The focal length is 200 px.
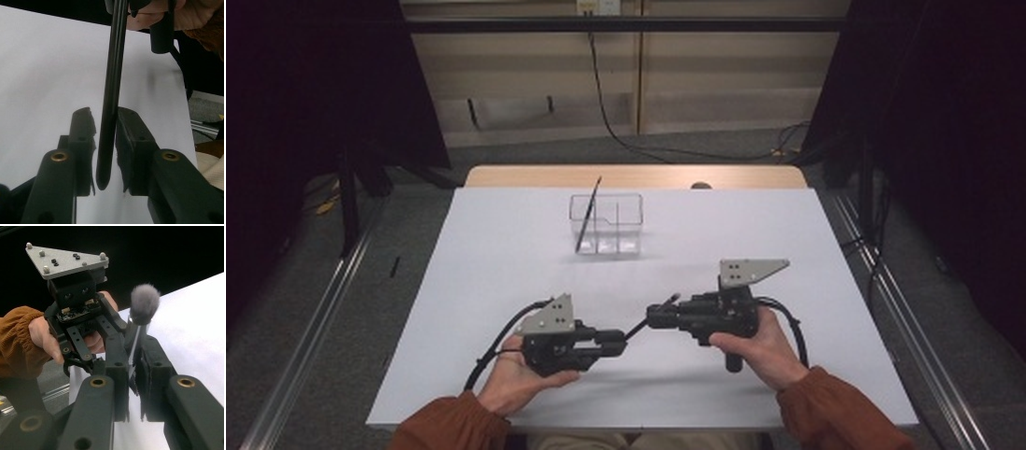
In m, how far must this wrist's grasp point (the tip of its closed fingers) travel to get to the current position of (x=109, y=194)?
0.082

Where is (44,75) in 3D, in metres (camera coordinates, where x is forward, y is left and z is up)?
(0.286, 0.099, 0.054)

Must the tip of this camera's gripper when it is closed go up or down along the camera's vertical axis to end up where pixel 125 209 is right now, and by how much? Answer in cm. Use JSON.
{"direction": "down", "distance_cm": 6.9}

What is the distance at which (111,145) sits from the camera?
10.5 centimetres

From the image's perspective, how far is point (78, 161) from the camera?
0.078 metres

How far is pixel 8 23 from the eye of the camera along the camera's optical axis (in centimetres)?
40.7

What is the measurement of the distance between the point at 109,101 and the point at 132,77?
0.784 feet

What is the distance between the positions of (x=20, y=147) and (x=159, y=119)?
0.163 m

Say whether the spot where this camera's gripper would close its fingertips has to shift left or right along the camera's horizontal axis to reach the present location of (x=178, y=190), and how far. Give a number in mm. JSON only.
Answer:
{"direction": "right", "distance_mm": 24}

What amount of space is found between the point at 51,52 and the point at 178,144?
0.822ft

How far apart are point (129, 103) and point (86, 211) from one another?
0.154 m

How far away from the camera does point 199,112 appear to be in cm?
148.8

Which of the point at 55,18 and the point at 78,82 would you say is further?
the point at 55,18

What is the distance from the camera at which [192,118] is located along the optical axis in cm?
142.4

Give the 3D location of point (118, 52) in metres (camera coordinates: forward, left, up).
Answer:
(0.093, -0.003, 0.027)

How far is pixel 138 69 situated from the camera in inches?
13.92

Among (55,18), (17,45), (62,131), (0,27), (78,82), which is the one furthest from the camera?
(55,18)

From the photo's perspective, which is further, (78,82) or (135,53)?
(135,53)

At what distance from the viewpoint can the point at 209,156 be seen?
13.59 inches

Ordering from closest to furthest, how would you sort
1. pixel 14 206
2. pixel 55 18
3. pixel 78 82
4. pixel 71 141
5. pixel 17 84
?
1. pixel 14 206
2. pixel 71 141
3. pixel 17 84
4. pixel 78 82
5. pixel 55 18

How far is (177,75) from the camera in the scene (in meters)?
0.359

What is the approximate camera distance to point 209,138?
4.302ft

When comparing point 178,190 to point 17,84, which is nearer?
point 178,190

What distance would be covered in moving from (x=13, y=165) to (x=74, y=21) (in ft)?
1.360

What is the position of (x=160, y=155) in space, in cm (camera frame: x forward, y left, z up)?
(7.4, -1.7, -1.5)

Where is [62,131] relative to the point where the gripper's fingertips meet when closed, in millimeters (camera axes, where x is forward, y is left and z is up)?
(96, 47, -14)

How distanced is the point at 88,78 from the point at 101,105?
0.202 ft
